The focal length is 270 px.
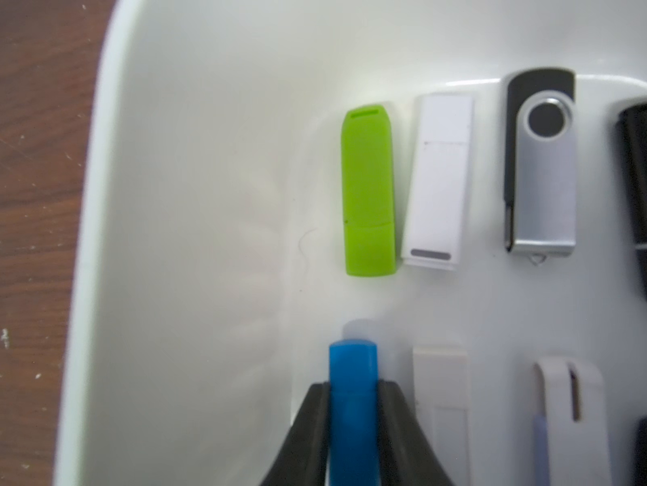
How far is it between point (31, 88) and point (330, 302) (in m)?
0.222

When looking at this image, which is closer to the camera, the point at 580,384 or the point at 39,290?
the point at 580,384

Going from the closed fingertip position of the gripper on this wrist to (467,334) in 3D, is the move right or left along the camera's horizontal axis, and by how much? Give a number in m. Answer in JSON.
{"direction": "right", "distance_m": 0.045}

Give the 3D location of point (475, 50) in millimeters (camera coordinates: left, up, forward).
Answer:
(-51, 60, 88)

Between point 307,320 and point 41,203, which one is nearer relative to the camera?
point 307,320

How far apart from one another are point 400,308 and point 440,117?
0.068m

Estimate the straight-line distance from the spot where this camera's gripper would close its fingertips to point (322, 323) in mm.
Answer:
27

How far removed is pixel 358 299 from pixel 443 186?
0.167 ft

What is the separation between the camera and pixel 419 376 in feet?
0.317

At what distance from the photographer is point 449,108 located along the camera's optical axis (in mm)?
97

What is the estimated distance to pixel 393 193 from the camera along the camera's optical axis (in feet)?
0.323

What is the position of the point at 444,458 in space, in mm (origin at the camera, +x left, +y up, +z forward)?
(-42, -70, 91)

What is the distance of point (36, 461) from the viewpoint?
152 millimetres

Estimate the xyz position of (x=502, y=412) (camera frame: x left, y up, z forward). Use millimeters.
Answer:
(-62, -55, 89)

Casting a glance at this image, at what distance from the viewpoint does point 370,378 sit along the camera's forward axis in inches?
3.42

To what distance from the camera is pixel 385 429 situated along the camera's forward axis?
72 millimetres

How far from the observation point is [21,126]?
7.08 inches

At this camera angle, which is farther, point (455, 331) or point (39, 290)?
point (39, 290)

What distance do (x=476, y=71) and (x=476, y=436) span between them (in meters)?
0.121

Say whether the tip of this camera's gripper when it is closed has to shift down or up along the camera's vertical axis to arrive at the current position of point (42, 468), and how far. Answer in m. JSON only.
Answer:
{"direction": "down", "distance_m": 0.057}

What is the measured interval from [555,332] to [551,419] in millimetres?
26

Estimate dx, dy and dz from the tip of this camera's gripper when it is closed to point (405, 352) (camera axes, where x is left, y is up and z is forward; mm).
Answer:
(-24, 13, 6)

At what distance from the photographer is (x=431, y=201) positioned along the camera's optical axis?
97 millimetres

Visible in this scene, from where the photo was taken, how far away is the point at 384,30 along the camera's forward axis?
84 mm

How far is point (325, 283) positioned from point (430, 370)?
4.9 centimetres
